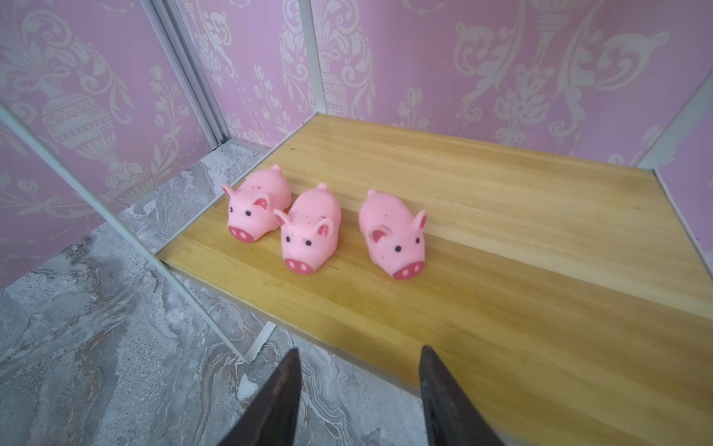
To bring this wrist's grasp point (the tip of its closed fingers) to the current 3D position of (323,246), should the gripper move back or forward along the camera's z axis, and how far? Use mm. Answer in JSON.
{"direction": "forward", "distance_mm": 36}

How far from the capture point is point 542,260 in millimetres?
139

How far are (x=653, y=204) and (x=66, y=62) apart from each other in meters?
0.707

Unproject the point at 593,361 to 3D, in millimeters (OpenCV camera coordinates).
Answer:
(100, 56, 105)

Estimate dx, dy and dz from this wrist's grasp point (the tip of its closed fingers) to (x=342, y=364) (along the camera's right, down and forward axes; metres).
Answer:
(-0.015, 0.090, 0.164)

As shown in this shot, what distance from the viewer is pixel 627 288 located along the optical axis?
0.412 feet

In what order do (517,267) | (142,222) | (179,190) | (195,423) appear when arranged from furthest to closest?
1. (179,190)
2. (142,222)
3. (195,423)
4. (517,267)

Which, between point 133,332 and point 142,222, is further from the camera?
point 142,222

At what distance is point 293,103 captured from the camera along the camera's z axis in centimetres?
46.8

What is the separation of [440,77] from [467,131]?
76 millimetres

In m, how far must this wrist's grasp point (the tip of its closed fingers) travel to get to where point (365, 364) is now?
0.020

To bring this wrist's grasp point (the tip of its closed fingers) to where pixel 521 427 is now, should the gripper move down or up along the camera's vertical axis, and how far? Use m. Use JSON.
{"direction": "down", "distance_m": 0.021}

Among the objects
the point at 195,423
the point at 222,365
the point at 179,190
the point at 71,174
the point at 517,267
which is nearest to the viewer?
the point at 71,174

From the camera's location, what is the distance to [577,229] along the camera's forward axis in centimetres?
15.2

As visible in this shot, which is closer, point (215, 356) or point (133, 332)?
point (215, 356)

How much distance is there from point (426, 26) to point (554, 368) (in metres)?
0.331

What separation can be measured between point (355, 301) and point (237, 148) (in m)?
0.529

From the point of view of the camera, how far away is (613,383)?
10.0cm

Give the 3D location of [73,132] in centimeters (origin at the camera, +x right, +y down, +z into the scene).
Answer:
(-46.5, -13.1, 40.9)

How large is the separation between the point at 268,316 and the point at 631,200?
23.9 centimetres

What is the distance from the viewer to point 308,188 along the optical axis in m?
0.191

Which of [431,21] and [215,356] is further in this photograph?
[431,21]

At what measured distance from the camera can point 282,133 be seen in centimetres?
53.3

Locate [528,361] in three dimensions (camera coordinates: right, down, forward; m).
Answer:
(0.073, 0.057, 0.106)

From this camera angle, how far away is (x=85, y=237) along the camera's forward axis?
396 mm

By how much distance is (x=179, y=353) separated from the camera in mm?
273

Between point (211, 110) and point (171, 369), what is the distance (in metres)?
0.512
